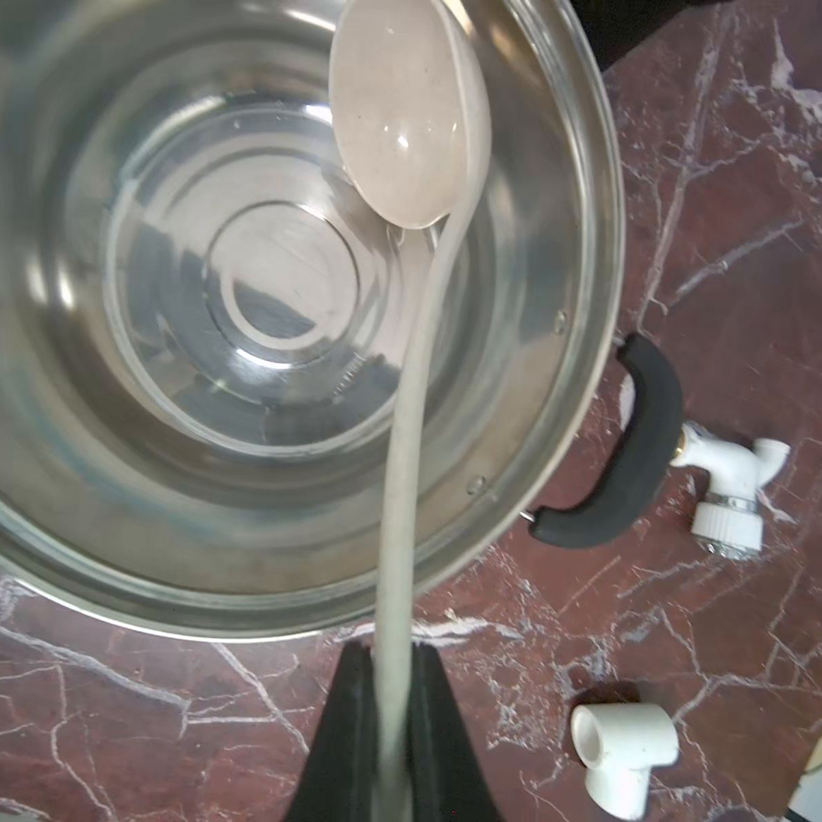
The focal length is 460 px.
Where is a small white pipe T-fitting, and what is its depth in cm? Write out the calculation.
Position in the image: (625, 738)
Edge pixels: (583, 761), (675, 761)
Span in the image = 675 - 583 = 92 px
Real span ≈ 6.3 cm
Depth = focal length * real span / span in the image = 460 * 6.3 / 92 = 31.5 cm
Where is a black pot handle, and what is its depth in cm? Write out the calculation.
Position in the image: (583, 526)
Edge pixels: (571, 548), (668, 362)
Span in the image = sqrt((668 - 571)^2 + (548 - 362)^2) = 210 px
Real span ≈ 7.8 cm
Depth = focal length * real span / span in the image = 460 * 7.8 / 210 = 17.1 cm
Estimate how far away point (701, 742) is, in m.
0.361
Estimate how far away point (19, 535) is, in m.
0.152
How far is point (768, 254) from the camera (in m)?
0.329
